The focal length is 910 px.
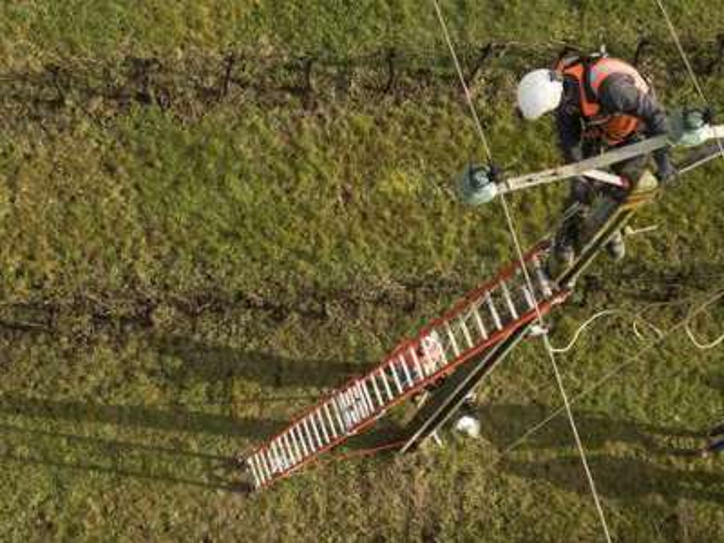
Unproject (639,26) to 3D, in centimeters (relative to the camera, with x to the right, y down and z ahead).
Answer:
(603, -534, 1933)

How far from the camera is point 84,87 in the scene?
18.7 m

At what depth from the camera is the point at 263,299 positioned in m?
17.0

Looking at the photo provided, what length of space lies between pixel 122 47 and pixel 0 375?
711cm

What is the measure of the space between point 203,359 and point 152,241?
8.37 feet

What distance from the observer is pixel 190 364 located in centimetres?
1667

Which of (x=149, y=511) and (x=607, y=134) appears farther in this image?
(x=149, y=511)

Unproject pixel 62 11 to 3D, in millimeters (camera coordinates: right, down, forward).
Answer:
(-6251, -5440, 19485)

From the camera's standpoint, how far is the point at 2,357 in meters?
16.8

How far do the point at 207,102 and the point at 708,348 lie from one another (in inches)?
430

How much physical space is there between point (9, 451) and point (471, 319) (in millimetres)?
8346

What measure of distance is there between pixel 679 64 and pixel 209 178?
1018 cm

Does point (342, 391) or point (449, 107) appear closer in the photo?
point (342, 391)

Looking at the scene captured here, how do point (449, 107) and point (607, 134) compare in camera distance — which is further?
point (449, 107)

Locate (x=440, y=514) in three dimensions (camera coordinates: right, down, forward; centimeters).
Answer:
(136, 419, 1553)

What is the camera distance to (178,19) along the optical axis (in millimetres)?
19533

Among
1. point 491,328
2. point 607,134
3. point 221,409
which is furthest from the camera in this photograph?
point 221,409

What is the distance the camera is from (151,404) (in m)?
16.5

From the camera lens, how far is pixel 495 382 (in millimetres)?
16306

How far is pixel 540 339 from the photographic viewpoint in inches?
648

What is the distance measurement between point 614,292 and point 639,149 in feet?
25.0

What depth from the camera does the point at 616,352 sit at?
16393mm

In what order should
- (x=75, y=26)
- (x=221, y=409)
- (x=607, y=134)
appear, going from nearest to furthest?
(x=607, y=134) → (x=221, y=409) → (x=75, y=26)
